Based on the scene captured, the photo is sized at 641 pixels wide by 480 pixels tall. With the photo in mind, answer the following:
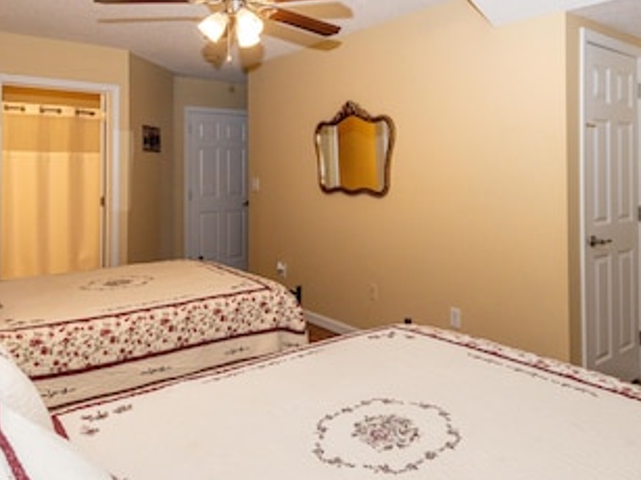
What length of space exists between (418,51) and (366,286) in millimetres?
1781

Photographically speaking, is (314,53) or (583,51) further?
(314,53)

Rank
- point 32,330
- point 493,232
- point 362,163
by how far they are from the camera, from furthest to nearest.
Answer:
point 362,163 → point 493,232 → point 32,330

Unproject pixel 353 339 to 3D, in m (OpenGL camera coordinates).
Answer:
(0.15, -0.38, -2.26)

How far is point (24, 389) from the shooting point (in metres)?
1.34

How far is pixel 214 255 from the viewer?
629 centimetres

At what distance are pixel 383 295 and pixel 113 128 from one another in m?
2.70

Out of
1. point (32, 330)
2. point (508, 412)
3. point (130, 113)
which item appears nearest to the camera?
point (508, 412)

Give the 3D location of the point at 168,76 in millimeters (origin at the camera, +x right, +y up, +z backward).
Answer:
(-1526, 1696, -5654)

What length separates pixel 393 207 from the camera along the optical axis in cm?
396

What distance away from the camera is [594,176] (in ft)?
9.88

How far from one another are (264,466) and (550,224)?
222cm

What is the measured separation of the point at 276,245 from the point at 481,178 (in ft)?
7.73

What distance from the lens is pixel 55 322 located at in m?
2.70

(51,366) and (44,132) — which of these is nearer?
(51,366)

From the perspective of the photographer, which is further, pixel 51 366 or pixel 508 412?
pixel 51 366

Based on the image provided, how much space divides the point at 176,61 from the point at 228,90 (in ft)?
3.43

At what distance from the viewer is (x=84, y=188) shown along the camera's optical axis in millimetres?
5291

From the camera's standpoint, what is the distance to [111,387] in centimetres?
276

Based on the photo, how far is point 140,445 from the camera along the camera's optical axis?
4.84 ft

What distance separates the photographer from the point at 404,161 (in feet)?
12.6

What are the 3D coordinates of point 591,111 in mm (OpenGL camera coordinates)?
(1548, 731, -2954)

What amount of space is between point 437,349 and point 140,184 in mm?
3863
